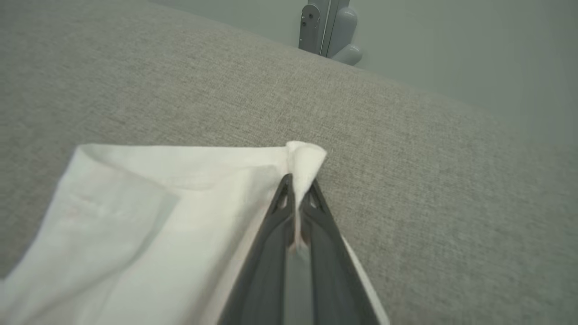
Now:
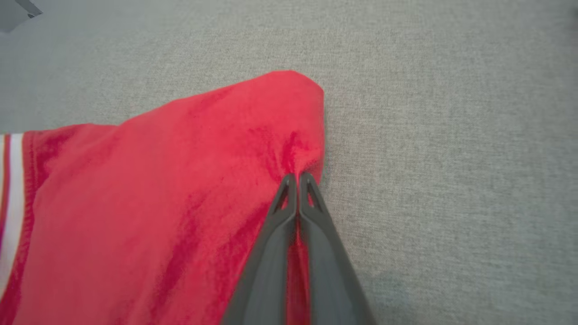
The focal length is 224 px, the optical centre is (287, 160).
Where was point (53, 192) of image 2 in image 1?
out of view
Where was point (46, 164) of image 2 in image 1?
out of view
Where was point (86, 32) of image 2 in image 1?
out of view
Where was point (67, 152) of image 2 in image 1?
out of view
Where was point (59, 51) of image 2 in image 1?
out of view
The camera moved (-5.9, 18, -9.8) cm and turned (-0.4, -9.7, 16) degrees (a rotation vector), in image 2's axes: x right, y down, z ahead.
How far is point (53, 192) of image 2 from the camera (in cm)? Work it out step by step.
Match in image 1: out of view, so can't triangulate
Depth: about 13.9 cm
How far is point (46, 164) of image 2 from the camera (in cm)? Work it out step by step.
Match in image 1: out of view, so can't triangulate
Depth: about 15.3 cm
